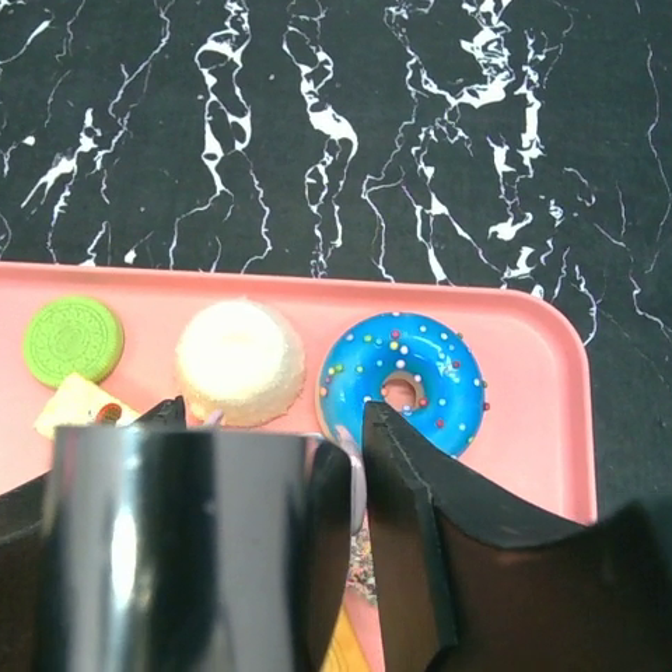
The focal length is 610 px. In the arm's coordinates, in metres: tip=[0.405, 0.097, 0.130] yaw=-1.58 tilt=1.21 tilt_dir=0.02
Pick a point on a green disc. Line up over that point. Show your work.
Green disc: at (76, 332)
Where the gripper would land: (298, 474)
Offset right in the picture ≈ -0.099 m
Offset up in the picture ≈ 0.062 m
Picture right, in the arm's axes = (cos(yaw), sin(yaw)) = (cos(-1.58), sin(-1.58)) = (-0.009, -1.000)
Picture up, in the arm's axes = (-sin(yaw), cos(yaw)) = (1.000, -0.009)
Move = offset right * picture right + offset up * picture up = -0.099 * (-0.009, -1.000) + 0.062 * (1.000, -0.009) = (0.063, 0.098) m
New position = tip + move = (0.405, 0.097) + (0.063, 0.098) = (0.468, 0.195) m
Distance to move = sqrt(0.063^2 + 0.098^2) = 0.117 m
Already lined up (within 0.02 m)? 0.117 >= 0.02, so no
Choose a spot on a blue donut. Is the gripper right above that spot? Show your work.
Blue donut: at (402, 346)
Where the gripper would land: (298, 474)
Offset right in the picture ≈ 0.043 m
Offset up in the picture ≈ 0.044 m
Picture right, in the arm's axes = (cos(yaw), sin(yaw)) = (cos(-1.58), sin(-1.58)) = (-0.009, -1.000)
Picture up, in the arm's axes = (-sin(yaw), cos(yaw)) = (1.000, -0.009)
Move = offset right * picture right + offset up * picture up = 0.043 * (-0.009, -1.000) + 0.044 * (1.000, -0.009) = (0.044, -0.043) m
New position = tip + move = (0.405, 0.097) + (0.044, -0.043) = (0.449, 0.054) m
Distance to move = sqrt(0.044^2 + (-0.043)^2) = 0.062 m
Lined up (within 0.02 m)? 0.062 >= 0.02, so no
